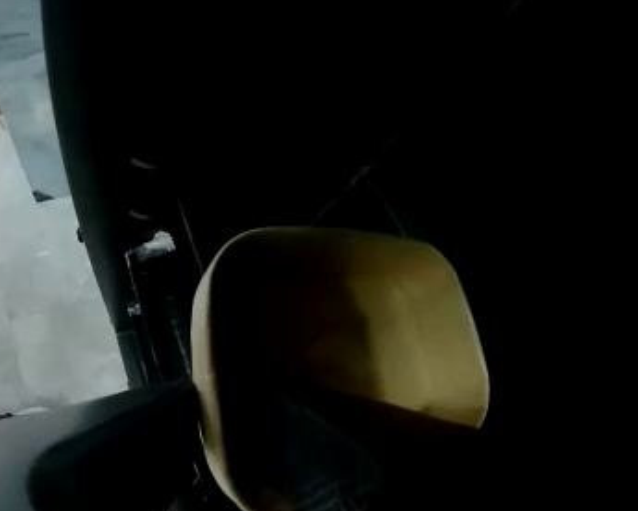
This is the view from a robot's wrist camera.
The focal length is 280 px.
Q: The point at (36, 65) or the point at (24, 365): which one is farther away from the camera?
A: The point at (24, 365) is the farther one.
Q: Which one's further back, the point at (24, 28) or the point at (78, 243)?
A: The point at (78, 243) is further away.
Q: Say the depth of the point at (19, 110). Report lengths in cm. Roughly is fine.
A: It's about 36 centimetres away.
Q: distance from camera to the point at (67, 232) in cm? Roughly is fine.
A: The depth is 61 centimetres.
